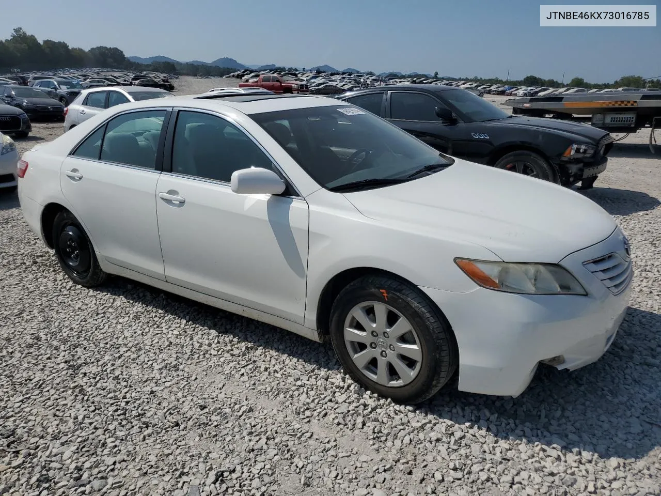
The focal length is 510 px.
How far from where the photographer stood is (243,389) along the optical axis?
3096mm

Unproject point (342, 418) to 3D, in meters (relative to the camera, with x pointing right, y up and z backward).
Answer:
(0.06, -0.94, -2.81)

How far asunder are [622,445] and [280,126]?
2.64 meters

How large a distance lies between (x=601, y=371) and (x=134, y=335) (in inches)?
125

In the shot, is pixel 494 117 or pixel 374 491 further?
pixel 494 117

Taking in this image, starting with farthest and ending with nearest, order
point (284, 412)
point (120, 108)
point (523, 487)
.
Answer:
point (120, 108) > point (284, 412) > point (523, 487)

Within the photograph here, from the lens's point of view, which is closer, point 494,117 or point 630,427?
point 630,427

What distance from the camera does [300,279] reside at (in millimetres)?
2977

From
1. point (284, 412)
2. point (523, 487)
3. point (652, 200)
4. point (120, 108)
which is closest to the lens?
point (523, 487)

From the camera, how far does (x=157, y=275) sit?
149 inches

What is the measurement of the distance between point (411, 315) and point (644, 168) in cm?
971

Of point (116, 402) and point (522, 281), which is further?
point (116, 402)

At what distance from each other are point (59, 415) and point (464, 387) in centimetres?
225

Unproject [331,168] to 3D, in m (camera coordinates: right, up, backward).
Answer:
(0.00, 0.49, -3.17)

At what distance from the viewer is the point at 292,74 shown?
219ft

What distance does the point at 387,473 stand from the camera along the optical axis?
95.3 inches

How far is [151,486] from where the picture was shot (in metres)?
2.38

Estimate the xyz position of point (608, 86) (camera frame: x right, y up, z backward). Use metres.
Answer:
(38.51, 22.42, -70.81)

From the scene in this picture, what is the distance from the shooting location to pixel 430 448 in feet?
8.43

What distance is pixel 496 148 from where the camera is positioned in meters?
7.09

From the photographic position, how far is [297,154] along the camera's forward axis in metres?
3.17

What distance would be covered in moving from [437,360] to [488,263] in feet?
1.85

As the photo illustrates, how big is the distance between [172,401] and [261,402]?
0.52 metres
